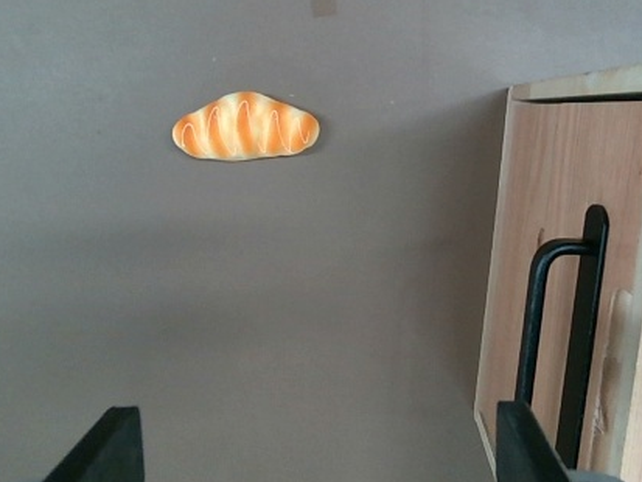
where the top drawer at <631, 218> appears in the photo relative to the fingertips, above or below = above
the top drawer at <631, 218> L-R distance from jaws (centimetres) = 14 right
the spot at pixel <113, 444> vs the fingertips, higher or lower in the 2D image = lower
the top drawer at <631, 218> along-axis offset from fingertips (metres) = 0.13
